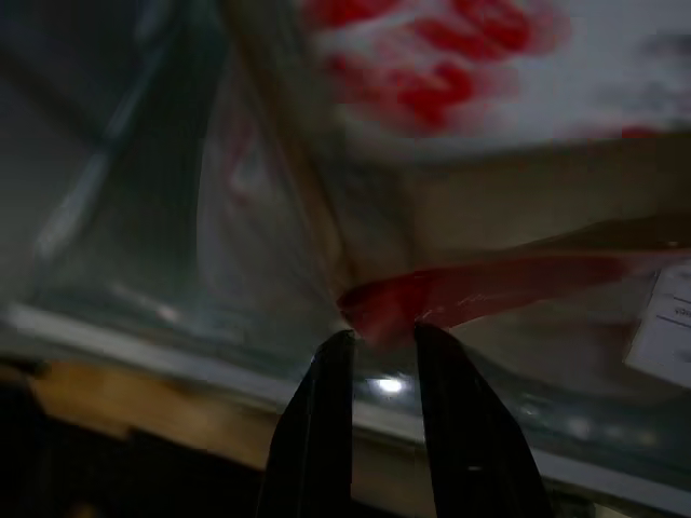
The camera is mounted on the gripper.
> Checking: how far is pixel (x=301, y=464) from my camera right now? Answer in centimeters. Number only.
7.0
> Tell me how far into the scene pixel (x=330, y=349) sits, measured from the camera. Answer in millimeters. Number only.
93
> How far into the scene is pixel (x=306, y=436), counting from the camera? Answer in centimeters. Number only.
7.5
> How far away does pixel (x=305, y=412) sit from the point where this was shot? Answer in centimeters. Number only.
8.0
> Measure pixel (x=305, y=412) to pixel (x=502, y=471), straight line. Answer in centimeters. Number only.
3.4
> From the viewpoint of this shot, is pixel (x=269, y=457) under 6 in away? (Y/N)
Y.
